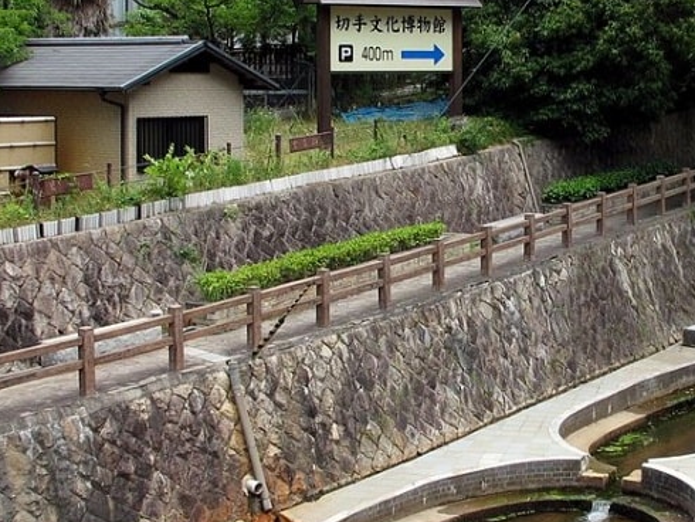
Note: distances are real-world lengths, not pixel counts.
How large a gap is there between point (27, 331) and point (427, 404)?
5846 millimetres

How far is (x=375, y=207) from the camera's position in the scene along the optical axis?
79.2ft

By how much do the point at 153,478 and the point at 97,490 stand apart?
77 centimetres

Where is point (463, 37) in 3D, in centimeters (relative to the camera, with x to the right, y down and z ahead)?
(253, -489, 2784)

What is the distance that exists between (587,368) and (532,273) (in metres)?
2.19

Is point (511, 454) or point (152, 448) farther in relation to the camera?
point (511, 454)

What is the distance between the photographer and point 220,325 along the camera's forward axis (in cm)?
1703

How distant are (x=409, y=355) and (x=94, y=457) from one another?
229 inches

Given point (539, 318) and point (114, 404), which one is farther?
point (539, 318)

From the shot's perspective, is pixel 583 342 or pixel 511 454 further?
pixel 583 342

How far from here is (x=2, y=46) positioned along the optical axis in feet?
80.4

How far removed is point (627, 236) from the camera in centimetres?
2518

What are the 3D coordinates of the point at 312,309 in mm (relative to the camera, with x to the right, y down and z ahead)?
(-495, 711, 19356)

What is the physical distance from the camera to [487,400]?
67.5 ft

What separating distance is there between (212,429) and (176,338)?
1.20 m

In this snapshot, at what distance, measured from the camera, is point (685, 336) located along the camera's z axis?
25167mm

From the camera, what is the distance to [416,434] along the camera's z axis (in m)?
19.0

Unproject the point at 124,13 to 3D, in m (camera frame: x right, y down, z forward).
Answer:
(-6.62, -7.39, 38.64)

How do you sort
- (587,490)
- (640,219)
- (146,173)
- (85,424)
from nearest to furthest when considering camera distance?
(85,424)
(587,490)
(146,173)
(640,219)

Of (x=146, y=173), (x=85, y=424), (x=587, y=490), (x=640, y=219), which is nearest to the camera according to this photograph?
(x=85, y=424)

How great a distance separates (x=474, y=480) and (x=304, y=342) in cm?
295

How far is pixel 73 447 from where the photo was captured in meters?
14.9

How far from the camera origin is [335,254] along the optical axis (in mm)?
20770
